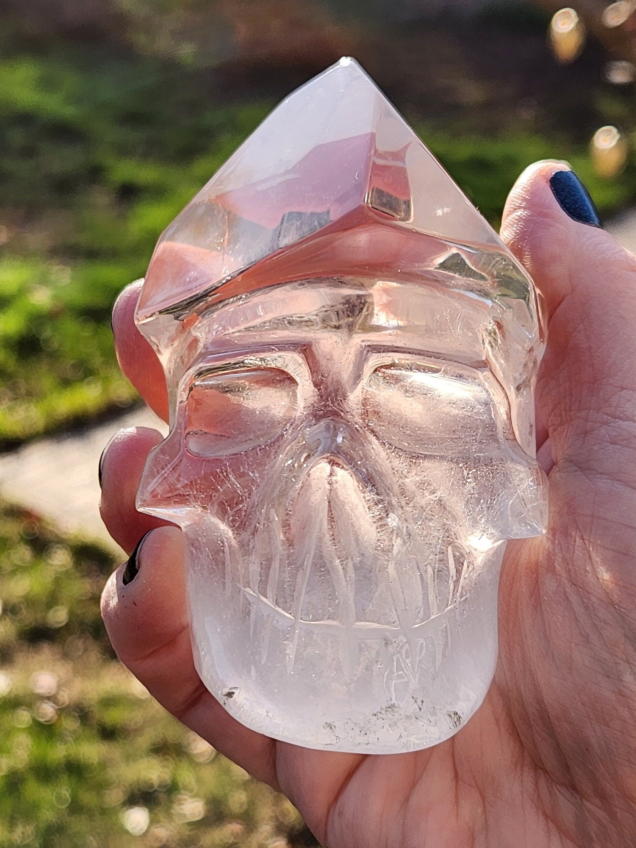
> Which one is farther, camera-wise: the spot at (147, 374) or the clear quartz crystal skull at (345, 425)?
The spot at (147, 374).
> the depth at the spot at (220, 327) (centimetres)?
21.0 centimetres.
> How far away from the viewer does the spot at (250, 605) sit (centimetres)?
22.5 centimetres.
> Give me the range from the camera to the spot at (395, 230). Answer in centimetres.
19.4 centimetres.
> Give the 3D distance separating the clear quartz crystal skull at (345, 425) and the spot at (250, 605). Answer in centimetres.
3.5 centimetres.
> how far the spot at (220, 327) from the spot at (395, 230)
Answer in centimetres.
3.4 centimetres.
